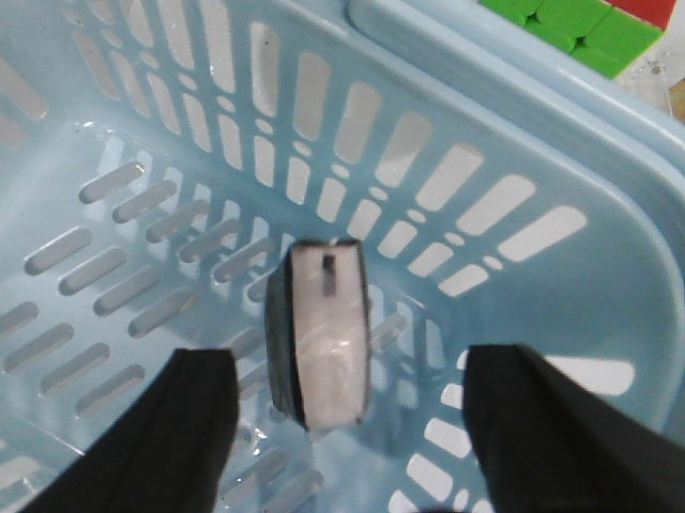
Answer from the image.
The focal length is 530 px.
dist the spot at [681, 302] to the spot at [244, 445], in centimetres?
21.3 cm or so.
Measure the spot at [193, 78] to the spot at [338, 188], straight line. Give it in centimetres.
Close to 7.9 cm.
Let me know the depth of the spot at [244, 445]. Give it in centimetres.
Around 27.7 cm.
How far away does the spot at [338, 188] sit from the point where this was shot, in centimetres?
The camera is 24.5 cm from the spot at [338, 188].
Say which is more distant from the camera: the spot at [681, 302] or the spot at [362, 218].
I think the spot at [362, 218].
How far is the spot at [423, 488] from the spot at [362, 218], in centimetres?
Somewhere around 12.6 cm.
camera to the spot at [193, 78] longer than camera to the spot at [274, 227]?
No
